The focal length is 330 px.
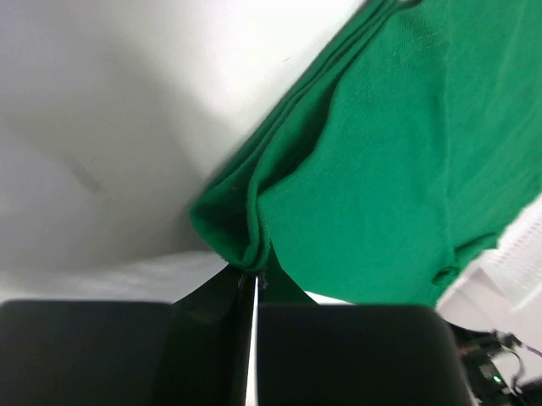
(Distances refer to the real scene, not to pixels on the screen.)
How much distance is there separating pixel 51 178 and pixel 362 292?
0.271 metres

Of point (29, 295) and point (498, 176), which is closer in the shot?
point (29, 295)

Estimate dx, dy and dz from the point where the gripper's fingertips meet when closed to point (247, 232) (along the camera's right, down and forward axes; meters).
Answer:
(-0.003, -0.006, -0.016)

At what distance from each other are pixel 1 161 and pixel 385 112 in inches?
5.38

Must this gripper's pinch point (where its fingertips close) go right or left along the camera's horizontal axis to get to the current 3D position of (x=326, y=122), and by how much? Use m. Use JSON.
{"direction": "right", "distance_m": 0.027}

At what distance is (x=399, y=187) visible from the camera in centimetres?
20.3

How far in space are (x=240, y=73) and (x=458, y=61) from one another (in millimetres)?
119

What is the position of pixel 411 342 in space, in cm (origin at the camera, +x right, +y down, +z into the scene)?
(1.3, 1.3, 3.2)

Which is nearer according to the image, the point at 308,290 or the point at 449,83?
the point at 449,83

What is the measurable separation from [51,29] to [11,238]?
5.3 centimetres

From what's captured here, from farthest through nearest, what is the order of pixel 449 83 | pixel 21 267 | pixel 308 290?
pixel 308 290 → pixel 449 83 → pixel 21 267

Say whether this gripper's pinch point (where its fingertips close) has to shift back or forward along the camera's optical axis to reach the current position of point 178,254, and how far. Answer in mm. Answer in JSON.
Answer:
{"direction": "back", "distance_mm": 23}

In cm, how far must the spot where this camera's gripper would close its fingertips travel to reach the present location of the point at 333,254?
7.3

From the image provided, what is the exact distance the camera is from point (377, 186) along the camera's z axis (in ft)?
0.606

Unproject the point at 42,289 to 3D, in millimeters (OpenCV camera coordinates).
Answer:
(-69, 25, 99)

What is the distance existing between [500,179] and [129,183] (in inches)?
14.94

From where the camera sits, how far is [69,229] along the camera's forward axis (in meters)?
0.093

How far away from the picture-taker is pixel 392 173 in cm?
18.6

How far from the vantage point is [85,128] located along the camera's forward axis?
0.079 meters

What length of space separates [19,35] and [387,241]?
24.1cm

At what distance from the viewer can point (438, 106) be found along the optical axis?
16.8 cm

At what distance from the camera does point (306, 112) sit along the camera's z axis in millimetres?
117

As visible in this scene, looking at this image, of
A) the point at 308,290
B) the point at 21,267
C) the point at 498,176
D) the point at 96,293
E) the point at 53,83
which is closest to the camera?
the point at 53,83

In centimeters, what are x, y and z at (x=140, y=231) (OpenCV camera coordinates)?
(-4.3, 0.8, 10.8)

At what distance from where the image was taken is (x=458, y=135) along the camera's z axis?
8.33 inches

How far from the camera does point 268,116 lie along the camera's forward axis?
0.110 metres

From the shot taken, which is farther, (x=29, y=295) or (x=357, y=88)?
(x=357, y=88)
